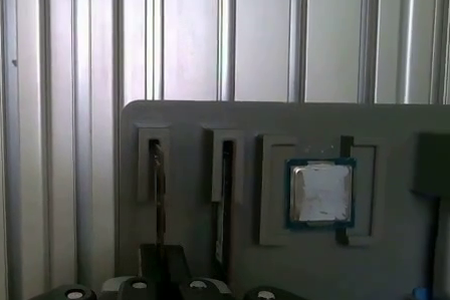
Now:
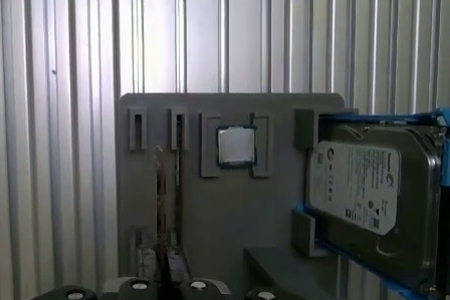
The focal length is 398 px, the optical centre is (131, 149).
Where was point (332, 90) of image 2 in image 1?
out of view
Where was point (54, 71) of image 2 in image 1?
[14, 59]
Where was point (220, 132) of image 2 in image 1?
[294, 171]
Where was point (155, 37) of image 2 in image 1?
[183, 5]
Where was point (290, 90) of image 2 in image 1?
[407, 99]
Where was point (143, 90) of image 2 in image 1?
[161, 95]
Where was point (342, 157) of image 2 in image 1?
out of view
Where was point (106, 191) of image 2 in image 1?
[98, 260]
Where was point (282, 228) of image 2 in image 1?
out of view
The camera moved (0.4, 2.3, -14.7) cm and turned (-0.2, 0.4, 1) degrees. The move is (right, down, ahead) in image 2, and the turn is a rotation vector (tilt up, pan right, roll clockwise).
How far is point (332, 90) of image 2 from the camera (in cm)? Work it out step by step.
Match in image 1: out of view, so can't triangulate
Depth ≈ 36.7 cm
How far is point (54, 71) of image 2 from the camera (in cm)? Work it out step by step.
Match in image 1: (14, 59)
Lens distortion: small
With the camera's turn undone = (14, 59) rotated by (0.2, -0.4, -1) degrees = (9, 59)
Parallax in x = 9 − 54 = -45 px
Pixels from centre = 9 − 131 = -122 px
Depth = (focal length × move right − pixels from centre × move ahead) / parallax = (398 × 0.4 − (-122) × (-14.7)) / (-45) = (159.2 − 1793.4) / (-45) = -1634.2 / (-45) = 36.3 cm
